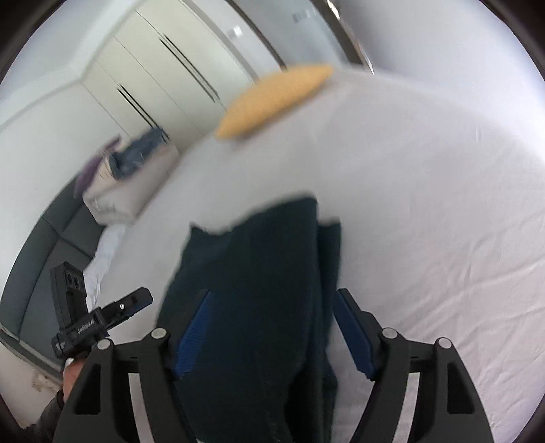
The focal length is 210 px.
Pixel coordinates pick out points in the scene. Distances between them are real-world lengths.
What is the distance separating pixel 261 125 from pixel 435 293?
25.76 inches

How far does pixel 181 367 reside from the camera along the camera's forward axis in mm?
61

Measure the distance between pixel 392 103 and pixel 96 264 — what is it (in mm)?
1528

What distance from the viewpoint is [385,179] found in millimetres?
210

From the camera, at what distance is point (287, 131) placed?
0.48 meters

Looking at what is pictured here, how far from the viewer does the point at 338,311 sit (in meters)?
0.10

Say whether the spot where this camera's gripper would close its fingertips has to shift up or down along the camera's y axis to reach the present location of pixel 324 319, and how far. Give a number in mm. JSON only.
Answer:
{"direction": "down", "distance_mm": 30}

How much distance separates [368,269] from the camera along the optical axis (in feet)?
0.54

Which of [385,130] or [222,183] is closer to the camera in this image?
[385,130]

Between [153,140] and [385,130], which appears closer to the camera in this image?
[385,130]

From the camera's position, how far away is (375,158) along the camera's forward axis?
0.24 m

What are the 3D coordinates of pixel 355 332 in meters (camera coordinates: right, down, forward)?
(0.035, 0.043, 0.080)

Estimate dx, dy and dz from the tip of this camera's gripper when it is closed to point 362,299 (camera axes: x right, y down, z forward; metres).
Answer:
(0.069, 0.015, 0.021)

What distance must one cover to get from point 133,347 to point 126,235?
4.164ft

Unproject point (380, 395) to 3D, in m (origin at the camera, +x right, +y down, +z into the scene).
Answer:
(0.032, 0.048, 0.042)

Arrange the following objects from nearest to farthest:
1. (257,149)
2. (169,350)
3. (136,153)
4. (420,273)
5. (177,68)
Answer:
(169,350), (420,273), (257,149), (136,153), (177,68)

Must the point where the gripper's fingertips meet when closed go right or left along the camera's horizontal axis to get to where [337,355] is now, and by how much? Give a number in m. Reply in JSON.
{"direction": "right", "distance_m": 0.046}

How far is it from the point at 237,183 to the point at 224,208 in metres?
0.07

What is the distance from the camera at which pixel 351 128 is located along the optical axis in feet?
1.04

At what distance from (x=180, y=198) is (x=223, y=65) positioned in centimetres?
171.7

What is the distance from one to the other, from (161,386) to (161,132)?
5.372ft

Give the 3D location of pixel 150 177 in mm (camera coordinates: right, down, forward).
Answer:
(-787, -367, 1127)

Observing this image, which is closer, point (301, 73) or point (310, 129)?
point (310, 129)

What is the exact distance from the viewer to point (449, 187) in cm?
15.1

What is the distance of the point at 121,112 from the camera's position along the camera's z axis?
5.197 feet

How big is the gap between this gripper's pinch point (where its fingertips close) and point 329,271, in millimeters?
64

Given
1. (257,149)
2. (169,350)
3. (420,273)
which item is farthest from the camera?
(257,149)
